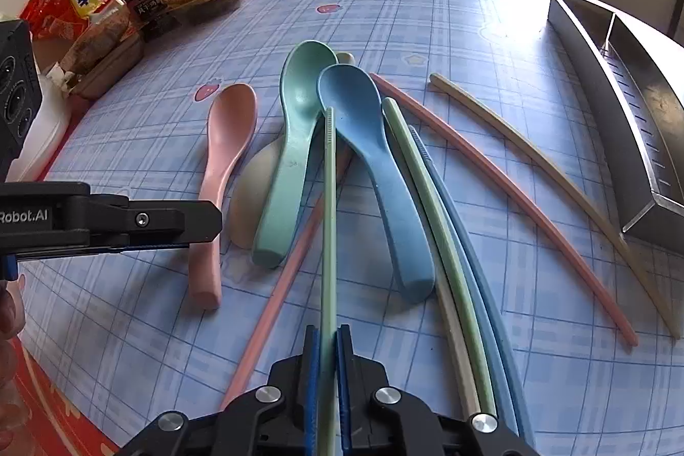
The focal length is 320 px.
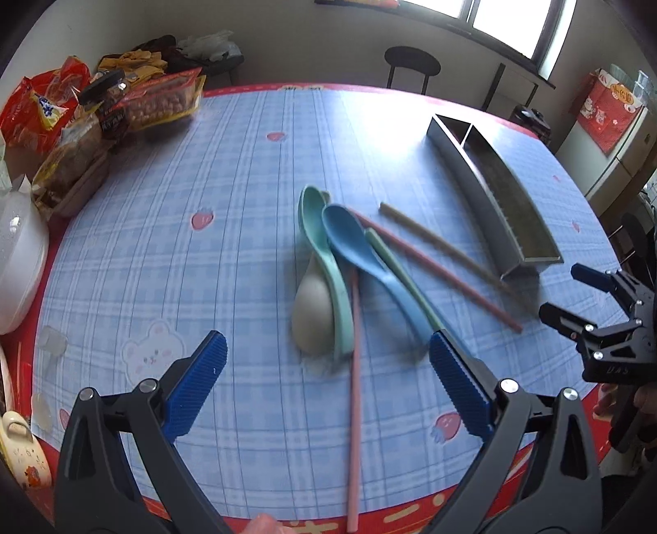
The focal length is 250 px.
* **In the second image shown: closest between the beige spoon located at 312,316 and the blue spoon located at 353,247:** beige spoon
